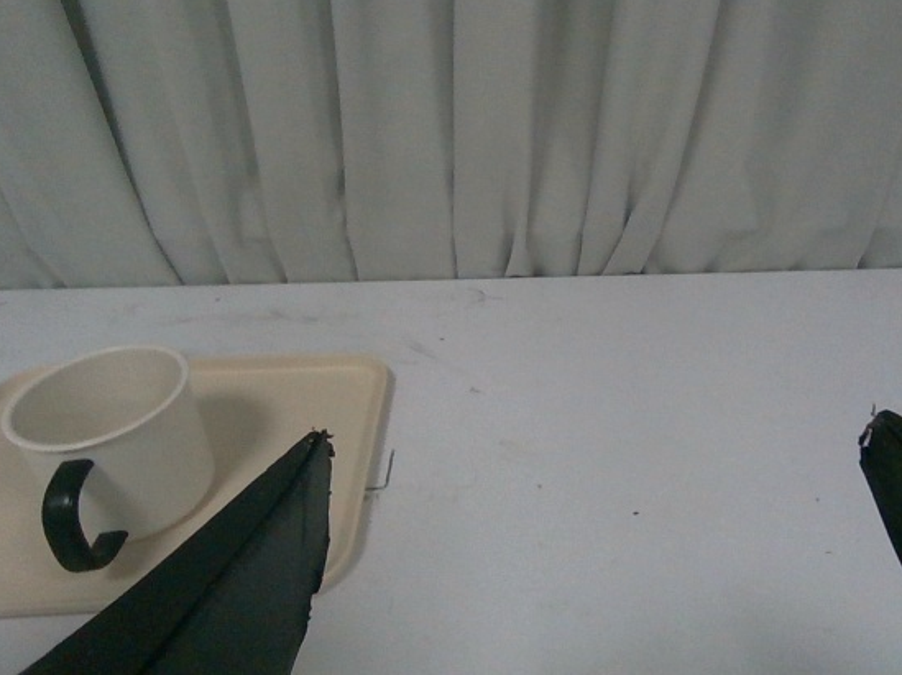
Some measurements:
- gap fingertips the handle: 330 millimetres.
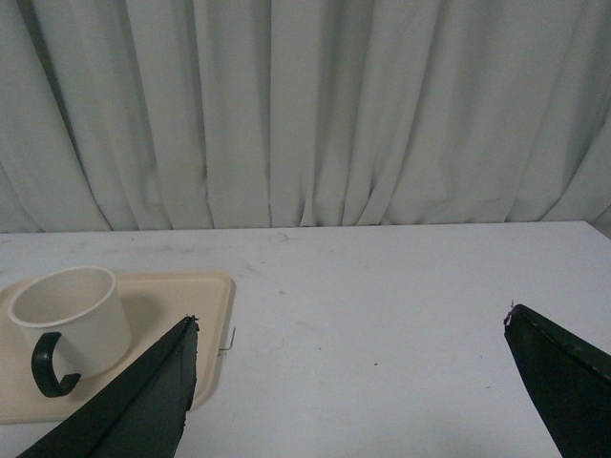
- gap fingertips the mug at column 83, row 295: 424 millimetres.
